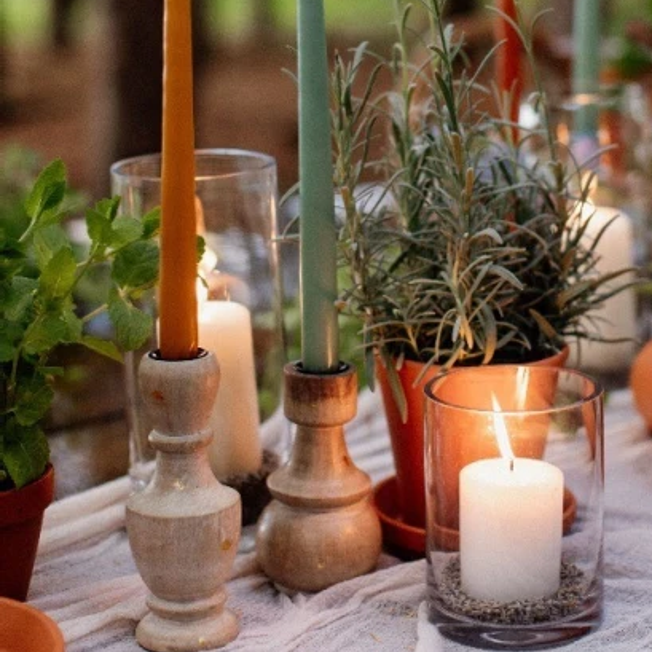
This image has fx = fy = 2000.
which is deeper the turned wood candle holder at column 182, row 514 or the white candle in glass at column 235, row 377
Tell me briefly.
The white candle in glass, by depth.
How long is the white candle in glass at column 235, row 377? Tell me briefly.
Around 12.8 centimetres long.
How long would the clear glass candle holder at column 222, row 306 be if I held it up to a ruler? Tell me briefly.
I'd say 22.3 centimetres.
